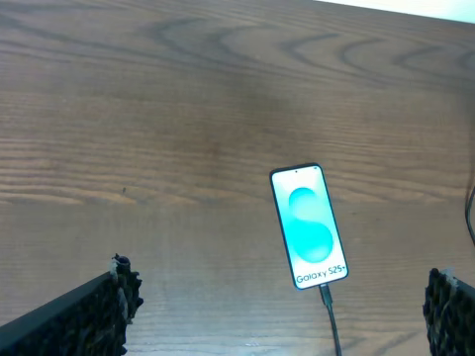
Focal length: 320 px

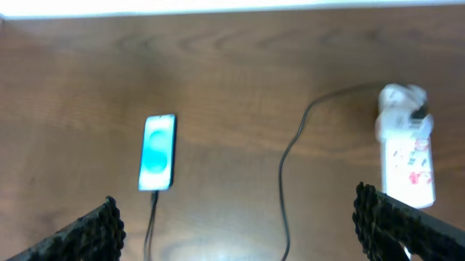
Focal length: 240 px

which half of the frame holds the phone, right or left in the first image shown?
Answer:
Right.
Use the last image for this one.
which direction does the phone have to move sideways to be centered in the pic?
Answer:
Right.
